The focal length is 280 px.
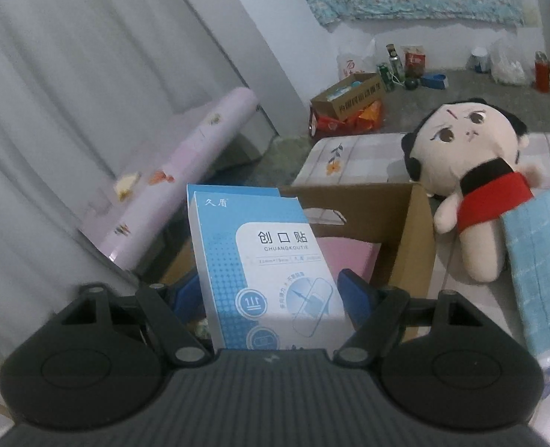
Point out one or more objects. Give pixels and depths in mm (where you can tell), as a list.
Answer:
- checked bedcover [357,159]: 537 mm
- blue-and-white plaster box [263,255]: 130 mm
- small carton [349,95]: 1308 mm
- cardboard box [416,240]: 208 mm
- red band [494,201]
- blue towel [539,258]

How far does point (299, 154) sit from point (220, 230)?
133.9 cm

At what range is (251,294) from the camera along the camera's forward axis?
11.7 centimetres

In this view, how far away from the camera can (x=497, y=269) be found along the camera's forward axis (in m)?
0.192

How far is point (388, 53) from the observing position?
47.70 inches

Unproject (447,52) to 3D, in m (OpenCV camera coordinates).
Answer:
(0.888, -0.876, 1.008)

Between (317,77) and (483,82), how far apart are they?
93.4 cm

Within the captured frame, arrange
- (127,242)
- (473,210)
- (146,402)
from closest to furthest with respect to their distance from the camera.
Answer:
(146,402), (473,210), (127,242)

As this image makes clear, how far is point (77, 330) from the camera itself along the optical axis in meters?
0.057

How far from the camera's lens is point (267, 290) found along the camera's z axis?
12.0 centimetres

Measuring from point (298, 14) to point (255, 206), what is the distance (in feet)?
5.271

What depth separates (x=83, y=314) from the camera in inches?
2.85

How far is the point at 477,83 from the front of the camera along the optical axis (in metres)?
1.012

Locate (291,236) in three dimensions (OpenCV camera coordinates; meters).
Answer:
(0.008, 0.007, 0.141)

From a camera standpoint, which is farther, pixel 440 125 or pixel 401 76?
pixel 401 76

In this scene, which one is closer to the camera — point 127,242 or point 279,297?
point 279,297

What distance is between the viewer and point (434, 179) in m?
0.265

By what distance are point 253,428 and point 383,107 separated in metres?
1.620
